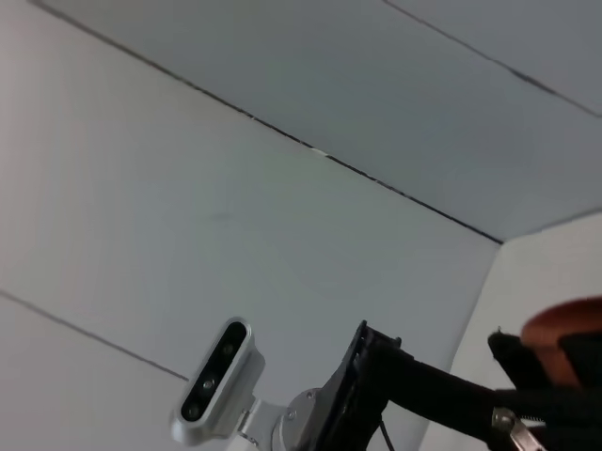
Q: Of the two, point (523,292) and point (256,231), which is closest to the camera?
A: point (523,292)
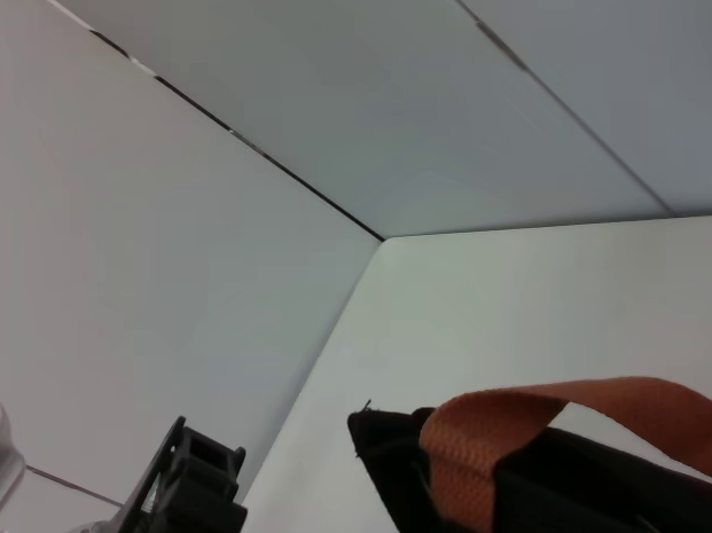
Q: Of the two, point (25,236) and point (288,219), which is closest to the camera?
A: point (25,236)
